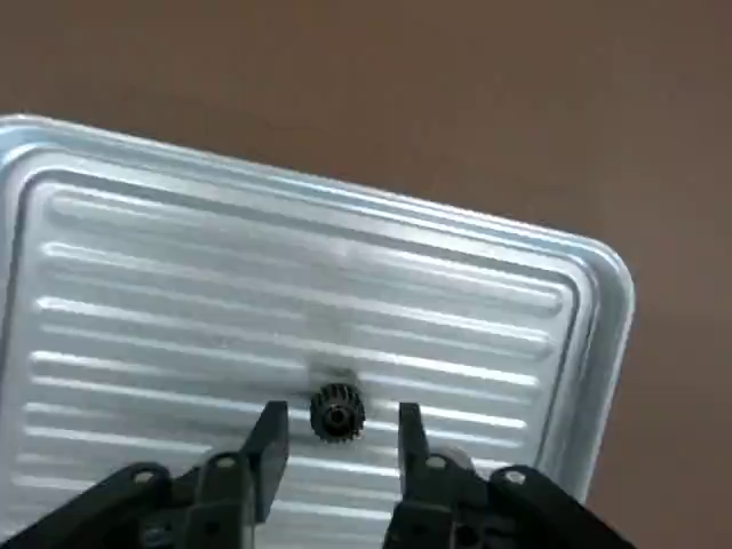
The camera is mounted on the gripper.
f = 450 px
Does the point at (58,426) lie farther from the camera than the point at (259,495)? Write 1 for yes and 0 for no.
1
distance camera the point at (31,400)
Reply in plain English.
162 mm.
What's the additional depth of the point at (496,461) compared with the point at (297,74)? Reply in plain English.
About 26 mm further away.
